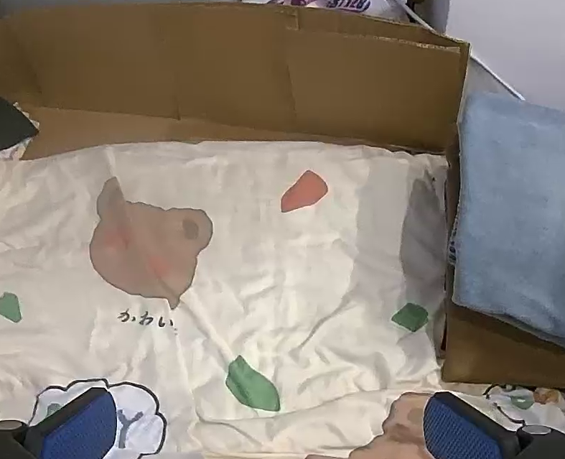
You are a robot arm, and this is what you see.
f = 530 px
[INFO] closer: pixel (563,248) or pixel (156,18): pixel (563,248)
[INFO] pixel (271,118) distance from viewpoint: 83 centimetres
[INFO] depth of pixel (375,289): 65 centimetres
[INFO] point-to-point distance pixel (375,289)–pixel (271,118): 33 centimetres
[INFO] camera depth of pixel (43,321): 65 centimetres
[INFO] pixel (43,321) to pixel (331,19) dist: 55 centimetres
